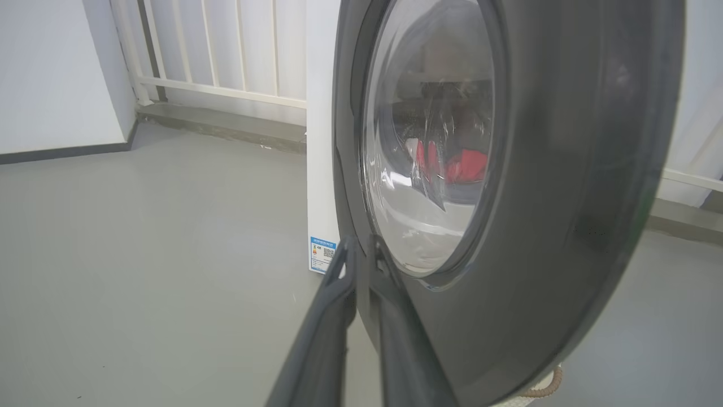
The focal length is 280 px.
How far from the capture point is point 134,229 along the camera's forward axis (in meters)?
0.84

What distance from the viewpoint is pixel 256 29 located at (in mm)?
1262

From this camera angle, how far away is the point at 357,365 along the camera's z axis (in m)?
0.53

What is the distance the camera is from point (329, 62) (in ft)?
1.46

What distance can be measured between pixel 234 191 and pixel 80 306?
594mm

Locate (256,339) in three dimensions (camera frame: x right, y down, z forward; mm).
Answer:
(-227, 261, 586)

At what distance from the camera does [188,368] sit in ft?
1.70

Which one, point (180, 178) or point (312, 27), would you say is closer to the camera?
point (312, 27)

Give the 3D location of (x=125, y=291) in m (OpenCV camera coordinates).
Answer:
(-0.576, 0.180, 0.648)

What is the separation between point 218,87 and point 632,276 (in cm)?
198.2

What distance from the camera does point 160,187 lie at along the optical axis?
1.07 meters

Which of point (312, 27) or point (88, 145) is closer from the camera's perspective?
point (312, 27)

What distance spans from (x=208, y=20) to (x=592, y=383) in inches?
77.13

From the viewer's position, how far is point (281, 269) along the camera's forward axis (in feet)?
2.49

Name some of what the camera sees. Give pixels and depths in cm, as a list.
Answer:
- blue label (322, 254): 68.8 cm

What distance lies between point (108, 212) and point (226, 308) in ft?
2.13

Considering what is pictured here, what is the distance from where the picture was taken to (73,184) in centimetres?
104.1

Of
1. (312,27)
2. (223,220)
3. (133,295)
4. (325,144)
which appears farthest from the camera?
(223,220)
